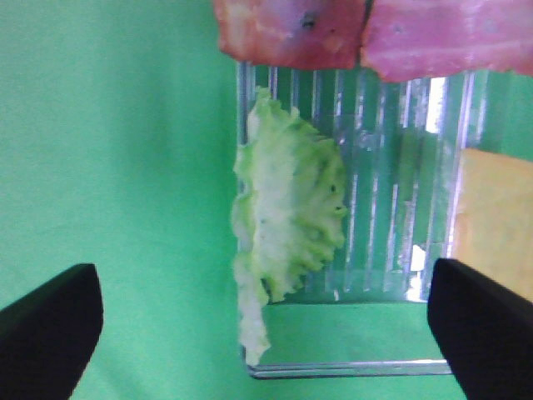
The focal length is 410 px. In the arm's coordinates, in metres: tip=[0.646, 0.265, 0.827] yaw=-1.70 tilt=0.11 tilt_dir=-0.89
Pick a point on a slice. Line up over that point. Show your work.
Slice: at (493, 233)
Going straight down, the gripper lands at: (261, 271)
Offset right in the picture ≈ 0.117 m
Offset up in the picture ≈ -0.013 m (as if seen from straight overhead; perspective puts the point's pixel above the landing spot)
Picture right, in the arm's axes = (cos(yaw), sin(yaw)) = (cos(-1.70), sin(-1.70)) = (-0.129, -0.992)
Picture up, in the arm's axes = (-sin(yaw), cos(yaw)) = (0.992, -0.129)
Move = offset right * picture right + offset up * picture up = 0.117 * (-0.129, -0.992) + (-0.013) * (0.992, -0.129) = (-0.028, -0.114) m
New position = tip + move = (0.646, 0.265) + (-0.028, -0.114) = (0.618, 0.151) m
Distance to move = sqrt((-0.028)^2 + (-0.114)^2) = 0.117 m
Lined up before the move (within 0.02 m)? 0.117 >= 0.02, so no
